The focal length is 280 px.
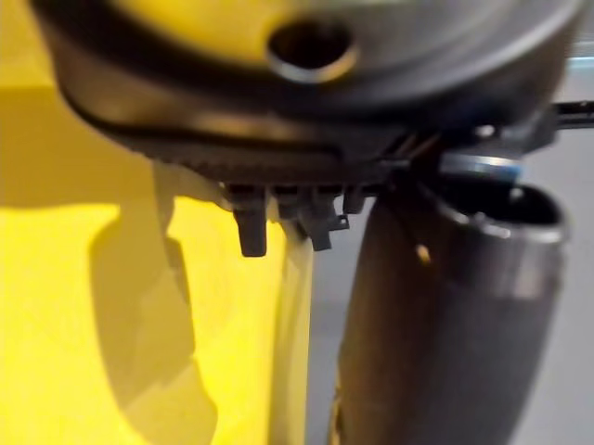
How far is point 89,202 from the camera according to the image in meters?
0.089

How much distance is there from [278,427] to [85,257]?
17.9cm

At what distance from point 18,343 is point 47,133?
0.059 m

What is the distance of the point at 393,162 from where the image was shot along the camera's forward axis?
58mm

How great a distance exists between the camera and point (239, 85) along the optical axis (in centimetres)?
4.5

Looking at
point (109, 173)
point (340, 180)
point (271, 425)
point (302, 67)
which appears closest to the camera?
point (302, 67)

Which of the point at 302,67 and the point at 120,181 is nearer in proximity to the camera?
the point at 302,67

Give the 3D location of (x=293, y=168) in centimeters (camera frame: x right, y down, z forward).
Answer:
(-0.3, -1.6, 6.3)

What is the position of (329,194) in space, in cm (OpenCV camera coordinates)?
(0.7, -1.4, 8.9)

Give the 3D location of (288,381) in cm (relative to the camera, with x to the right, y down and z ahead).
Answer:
(-1.6, 10.9, 21.1)

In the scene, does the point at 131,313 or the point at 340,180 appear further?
the point at 131,313

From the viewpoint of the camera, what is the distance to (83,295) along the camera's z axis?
86 mm

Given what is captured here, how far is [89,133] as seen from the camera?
0.292 feet

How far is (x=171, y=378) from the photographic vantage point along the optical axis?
11.1 cm

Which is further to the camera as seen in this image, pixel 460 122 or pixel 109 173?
pixel 109 173

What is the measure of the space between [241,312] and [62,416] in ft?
0.277

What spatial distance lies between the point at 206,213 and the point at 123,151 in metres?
0.041

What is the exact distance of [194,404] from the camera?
12.2 cm

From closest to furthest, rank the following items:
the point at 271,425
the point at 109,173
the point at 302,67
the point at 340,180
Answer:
the point at 302,67, the point at 340,180, the point at 109,173, the point at 271,425

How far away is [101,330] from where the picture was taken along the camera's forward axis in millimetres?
90

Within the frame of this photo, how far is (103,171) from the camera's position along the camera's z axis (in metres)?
0.092

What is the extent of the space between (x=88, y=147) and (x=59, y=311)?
51mm

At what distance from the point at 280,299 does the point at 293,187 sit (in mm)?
130
